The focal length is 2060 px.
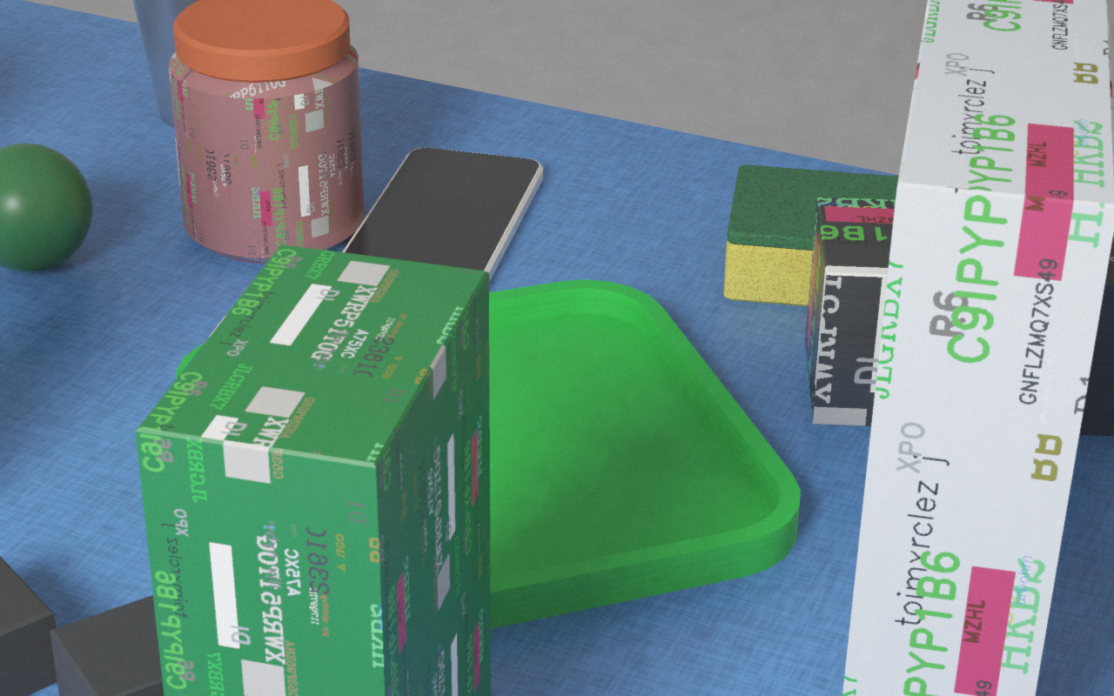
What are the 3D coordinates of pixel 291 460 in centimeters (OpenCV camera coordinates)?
(-6.3, 2.7, 49.4)

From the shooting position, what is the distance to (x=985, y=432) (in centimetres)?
55.6

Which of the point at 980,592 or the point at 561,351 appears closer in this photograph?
the point at 980,592

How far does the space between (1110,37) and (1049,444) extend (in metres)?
2.610

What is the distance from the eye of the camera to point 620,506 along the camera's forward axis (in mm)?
766

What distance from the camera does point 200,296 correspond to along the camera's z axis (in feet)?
2.969

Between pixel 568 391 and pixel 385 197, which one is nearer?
pixel 568 391

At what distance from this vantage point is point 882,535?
58.0 cm

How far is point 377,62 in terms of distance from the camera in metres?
2.916

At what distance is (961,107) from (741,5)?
2.598 meters

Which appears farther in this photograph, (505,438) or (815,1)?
(815,1)

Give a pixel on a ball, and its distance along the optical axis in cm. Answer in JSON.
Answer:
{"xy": [41, 208], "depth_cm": 88.8}

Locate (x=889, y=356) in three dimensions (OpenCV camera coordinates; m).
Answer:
(0.089, 0.002, 0.551)

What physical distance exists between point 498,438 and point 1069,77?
11.75 inches

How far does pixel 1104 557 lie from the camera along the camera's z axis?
29.45 inches

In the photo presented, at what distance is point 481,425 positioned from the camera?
23.16 inches

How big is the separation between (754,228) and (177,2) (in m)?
0.316

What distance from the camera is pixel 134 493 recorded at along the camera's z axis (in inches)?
30.51
